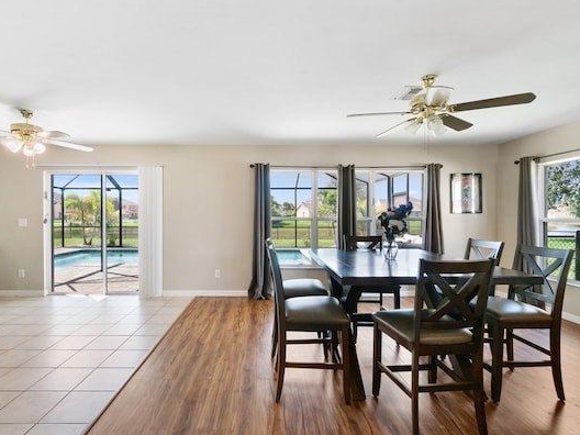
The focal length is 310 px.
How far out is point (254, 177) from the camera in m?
4.63

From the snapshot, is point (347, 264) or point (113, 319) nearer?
point (347, 264)

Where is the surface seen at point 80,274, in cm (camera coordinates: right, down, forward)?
(-383, 103, 547)

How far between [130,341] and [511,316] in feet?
10.2

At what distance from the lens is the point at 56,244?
15.1 feet

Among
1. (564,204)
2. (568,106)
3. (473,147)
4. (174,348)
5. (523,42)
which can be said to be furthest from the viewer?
(473,147)

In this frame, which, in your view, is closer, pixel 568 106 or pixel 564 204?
pixel 568 106

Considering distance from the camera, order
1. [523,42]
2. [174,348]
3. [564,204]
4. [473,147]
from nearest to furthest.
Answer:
1. [523,42]
2. [174,348]
3. [564,204]
4. [473,147]

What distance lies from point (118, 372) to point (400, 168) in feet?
14.1

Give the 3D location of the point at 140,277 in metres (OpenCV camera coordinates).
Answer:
(-2.21, 0.88, 4.46)

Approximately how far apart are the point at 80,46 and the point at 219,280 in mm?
3402

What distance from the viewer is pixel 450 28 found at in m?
1.87

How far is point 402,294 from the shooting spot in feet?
15.9

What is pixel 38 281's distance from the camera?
174 inches

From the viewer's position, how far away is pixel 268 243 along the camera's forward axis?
2.36 m

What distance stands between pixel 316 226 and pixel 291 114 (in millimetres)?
2005

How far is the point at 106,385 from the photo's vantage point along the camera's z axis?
6.94ft

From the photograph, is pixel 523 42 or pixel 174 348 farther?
pixel 174 348

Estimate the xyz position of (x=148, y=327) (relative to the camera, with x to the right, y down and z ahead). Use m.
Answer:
(-1.52, 1.18, 3.25)

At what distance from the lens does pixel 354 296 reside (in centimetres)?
262

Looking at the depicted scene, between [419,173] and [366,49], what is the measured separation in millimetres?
3154

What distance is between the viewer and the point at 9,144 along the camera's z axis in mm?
2841

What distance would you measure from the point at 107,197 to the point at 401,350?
177 inches
